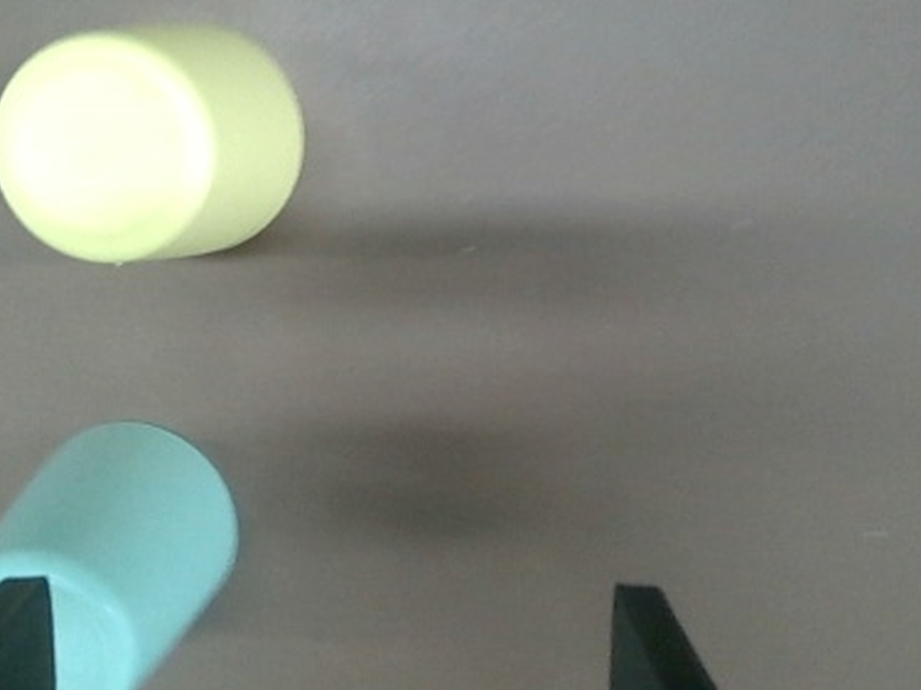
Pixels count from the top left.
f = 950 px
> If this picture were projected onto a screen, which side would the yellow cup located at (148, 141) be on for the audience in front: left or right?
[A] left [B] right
[A]
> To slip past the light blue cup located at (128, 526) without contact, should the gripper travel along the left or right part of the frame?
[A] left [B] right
[B]
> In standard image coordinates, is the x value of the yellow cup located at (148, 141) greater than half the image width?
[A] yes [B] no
[B]
